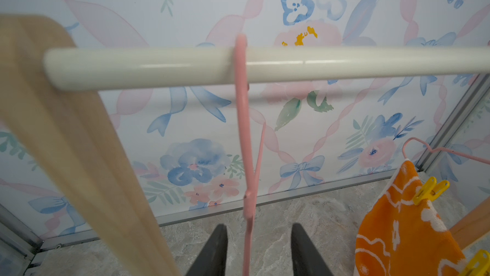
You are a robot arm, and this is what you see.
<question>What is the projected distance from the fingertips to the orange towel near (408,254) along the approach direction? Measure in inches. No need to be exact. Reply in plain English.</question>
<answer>4 inches forward.</answer>
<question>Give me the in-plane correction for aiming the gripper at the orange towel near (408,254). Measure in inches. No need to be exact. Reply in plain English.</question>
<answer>That's 9 inches right and 9 inches down.</answer>
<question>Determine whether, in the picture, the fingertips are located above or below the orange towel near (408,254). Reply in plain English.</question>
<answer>In the picture, the fingertips are above the orange towel near (408,254).</answer>
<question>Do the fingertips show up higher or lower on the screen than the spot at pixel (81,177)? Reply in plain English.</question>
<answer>In the picture, the fingertips appear lower than the spot at pixel (81,177).</answer>
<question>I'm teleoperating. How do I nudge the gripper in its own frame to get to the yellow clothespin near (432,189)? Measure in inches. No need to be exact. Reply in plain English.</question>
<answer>The gripper should go 10 inches right, 5 inches down and 6 inches forward.</answer>
